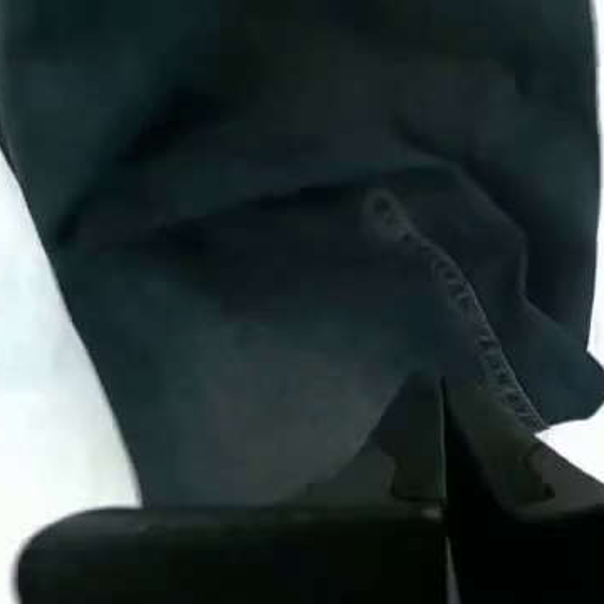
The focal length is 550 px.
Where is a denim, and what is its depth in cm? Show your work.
Location: (304, 165)
Edge pixels: (49, 256), (595, 225)
Size in pixels = √((595 - 49)² + (256 - 225)²) = 547 px
Real size ≈ 27.9 cm
Depth = focal length × real size / size in pixels = 550 × 27.9 / 547 = 28.1 cm
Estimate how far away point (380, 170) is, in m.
0.274
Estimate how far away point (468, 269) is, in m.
0.278
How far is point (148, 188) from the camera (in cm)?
26.0
